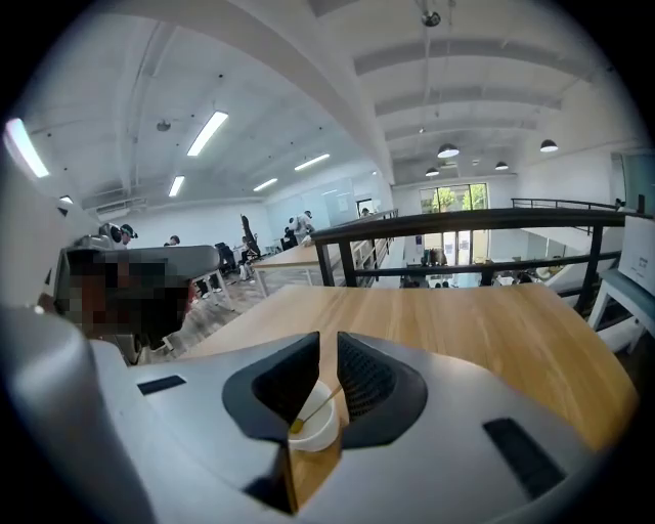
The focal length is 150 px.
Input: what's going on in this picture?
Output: a gripper with black fingertips is over a white cup on a wooden table, in a bright white office with a railing overlooking a lower area.
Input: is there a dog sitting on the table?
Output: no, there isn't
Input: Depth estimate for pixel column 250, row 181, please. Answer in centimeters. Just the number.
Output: 572
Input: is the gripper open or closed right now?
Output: open, but only a little
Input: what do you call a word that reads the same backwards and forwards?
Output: it's called a palindrome.
